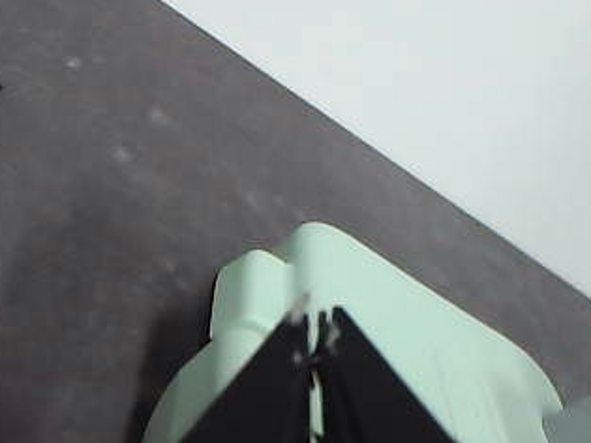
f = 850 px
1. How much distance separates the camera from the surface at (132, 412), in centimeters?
36.0 centimeters
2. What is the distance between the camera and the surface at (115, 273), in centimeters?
41.4 centimeters
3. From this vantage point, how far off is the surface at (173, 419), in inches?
12.4 inches
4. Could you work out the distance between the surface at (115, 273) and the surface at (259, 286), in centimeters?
10.7 centimeters
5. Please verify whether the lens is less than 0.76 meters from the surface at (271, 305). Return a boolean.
True
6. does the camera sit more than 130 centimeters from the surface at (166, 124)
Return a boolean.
False
